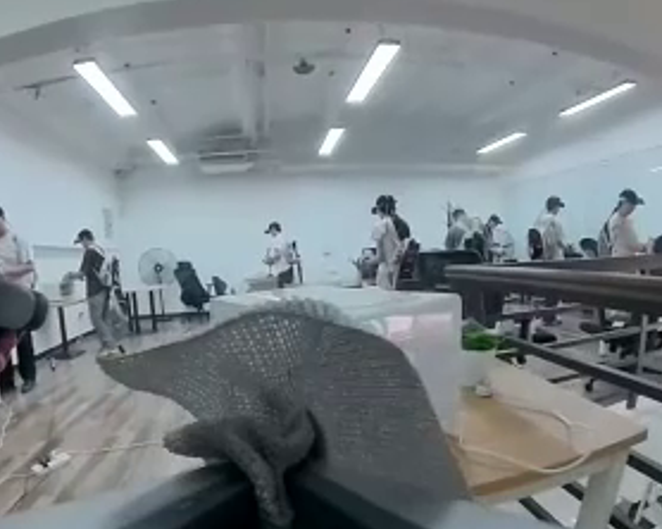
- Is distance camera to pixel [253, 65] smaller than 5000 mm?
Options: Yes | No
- Yes
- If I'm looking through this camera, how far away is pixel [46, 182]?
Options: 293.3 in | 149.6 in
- 149.6 in
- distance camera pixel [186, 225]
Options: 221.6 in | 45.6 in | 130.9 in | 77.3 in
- 221.6 in
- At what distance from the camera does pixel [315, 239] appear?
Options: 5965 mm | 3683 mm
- 5965 mm
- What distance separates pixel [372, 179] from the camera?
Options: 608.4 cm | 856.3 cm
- 608.4 cm
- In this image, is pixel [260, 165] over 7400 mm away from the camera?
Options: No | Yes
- No
